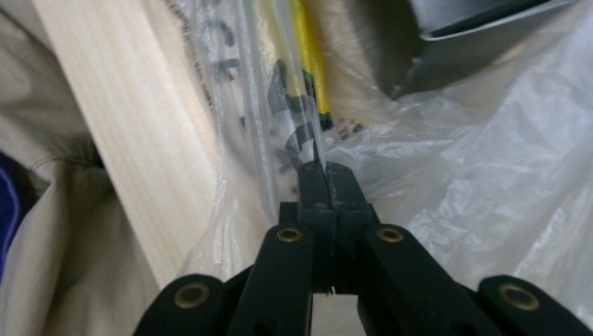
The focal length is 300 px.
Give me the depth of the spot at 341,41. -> 13.1 cm from the camera.
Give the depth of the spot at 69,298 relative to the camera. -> Maybe 16.2 cm.
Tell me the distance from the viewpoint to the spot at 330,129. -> Approximately 12.8 cm.
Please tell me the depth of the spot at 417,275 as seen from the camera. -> Close to 5.9 cm.
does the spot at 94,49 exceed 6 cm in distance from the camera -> yes
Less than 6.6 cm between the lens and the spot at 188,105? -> no
